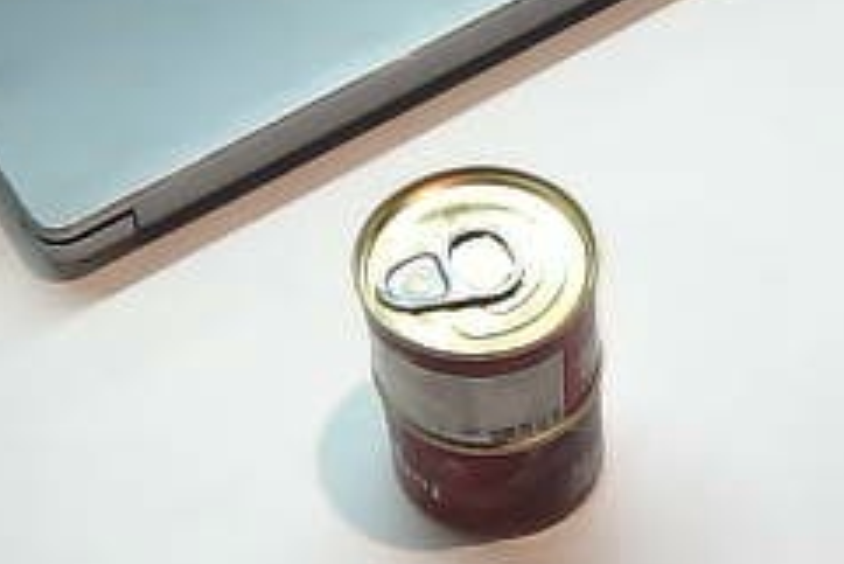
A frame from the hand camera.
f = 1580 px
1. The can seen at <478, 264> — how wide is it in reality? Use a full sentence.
From the image, the width of the can seen at <478, 264> is estimated at 4.9 centimetres.
